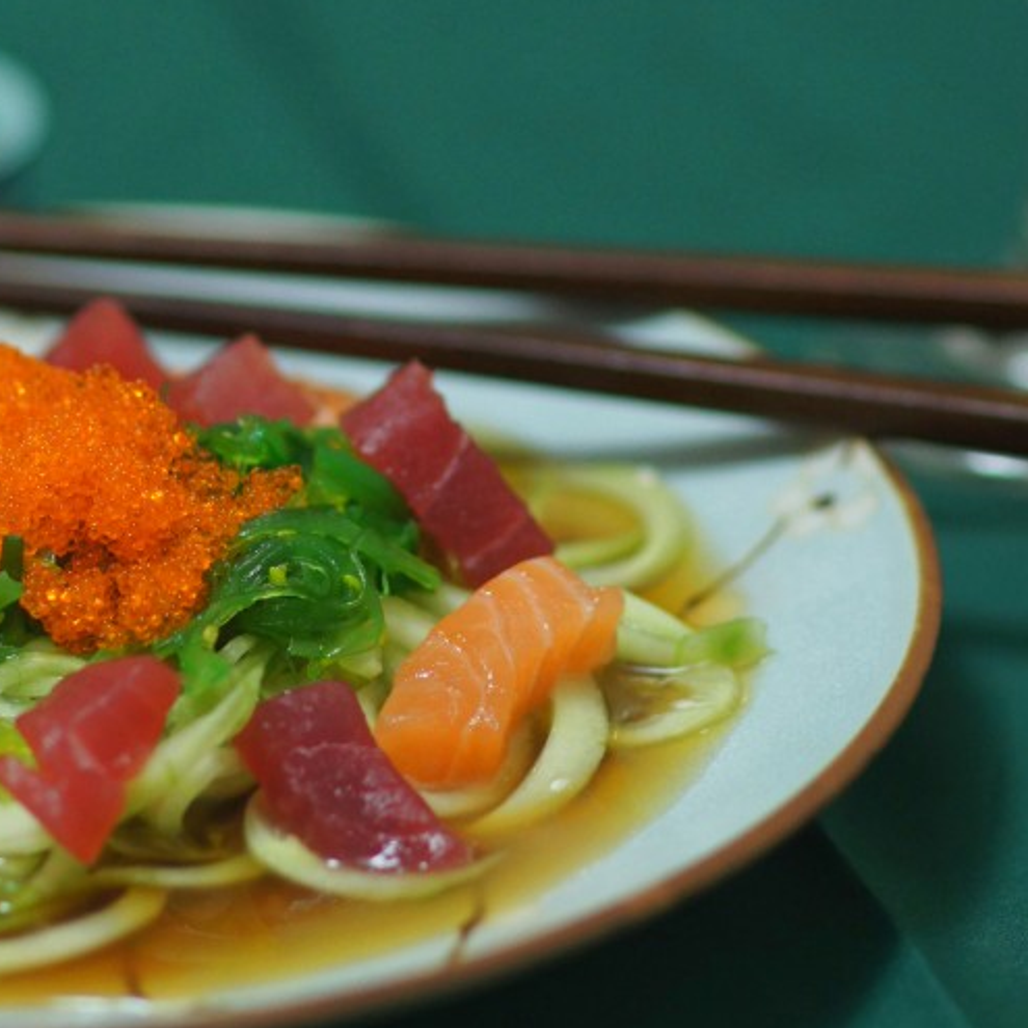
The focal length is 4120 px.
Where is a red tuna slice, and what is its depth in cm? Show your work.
Pixel: (343, 783)
Opposite edges: (258, 707), (433, 869)
Size in the image = √((433 − 258)² + (869 − 707)²) = 238 px
True size ≈ 3.1 cm
Depth = focal length × true size / size in the image = 4120 × 3.1 / 238 = 53.7 cm
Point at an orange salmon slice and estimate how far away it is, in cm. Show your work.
Pixel: (495, 669)
Opposite edges: (393, 763), (588, 582)
Size in the image = √((588 − 393)² + (763 − 582)²) = 266 px
True size ≈ 3.6 cm
Depth = focal length × true size / size in the image = 4120 × 3.6 / 266 = 55.8 cm
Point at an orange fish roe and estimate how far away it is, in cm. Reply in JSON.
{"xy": [55, 495], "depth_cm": 56.9}
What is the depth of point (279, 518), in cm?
57.9
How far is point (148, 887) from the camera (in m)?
0.539
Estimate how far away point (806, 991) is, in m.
0.550
